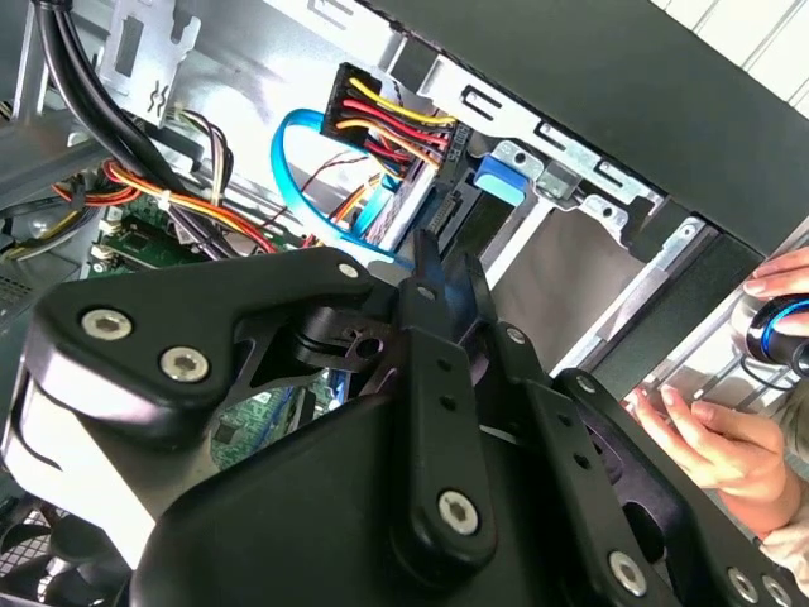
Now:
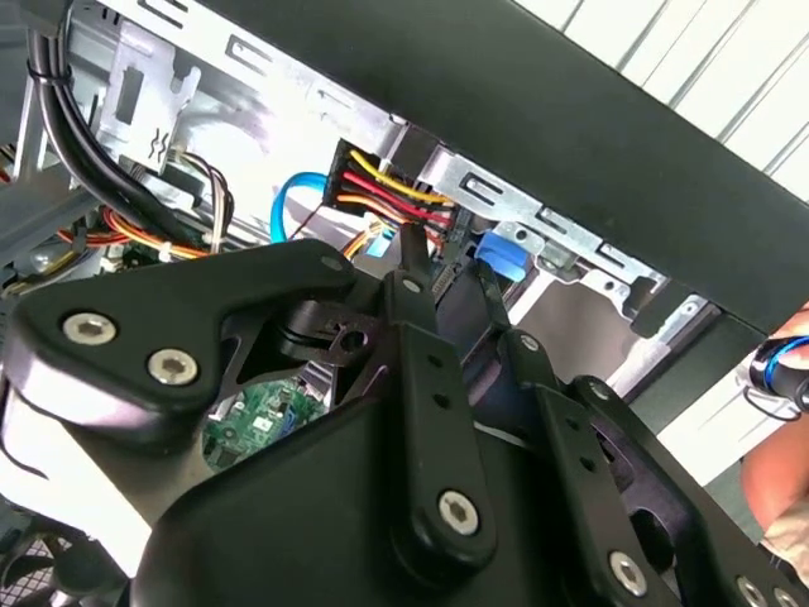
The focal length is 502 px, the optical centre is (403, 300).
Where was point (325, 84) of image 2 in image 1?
out of view
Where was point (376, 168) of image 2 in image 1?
[376, 93]
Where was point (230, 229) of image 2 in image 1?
[229, 191]
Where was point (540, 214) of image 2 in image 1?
[538, 130]
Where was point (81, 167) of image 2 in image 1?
[81, 105]
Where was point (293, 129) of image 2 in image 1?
[292, 91]
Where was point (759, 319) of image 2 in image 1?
[756, 238]
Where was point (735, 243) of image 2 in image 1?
[731, 157]
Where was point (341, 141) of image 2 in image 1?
[341, 67]
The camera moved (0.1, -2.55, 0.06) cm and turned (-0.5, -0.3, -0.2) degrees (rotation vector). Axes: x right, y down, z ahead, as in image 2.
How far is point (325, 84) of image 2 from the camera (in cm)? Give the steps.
In image 1: out of view, so can't triangulate
Depth ≈ 12.3 cm
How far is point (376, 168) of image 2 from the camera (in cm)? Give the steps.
In image 1: (376, 93)
Lens distortion: small
With the camera's turn undone = (376, 93) rotated by (0.5, 0.3, 0.2) degrees = (379, 88)
Parallax in y = 88 − 168 = -80 px
Pixels from centre = 88 − 300 = -212 px
Depth = (focal length × move down − pixels from centre × move ahead) ÷ parallax = (502 × (-2.55) − (-212) × 0.06) ÷ (-80) = (-1280.1 − (-12.72)) ÷ (-80) = -1267.38 ÷ (-80) = 15.8 cm
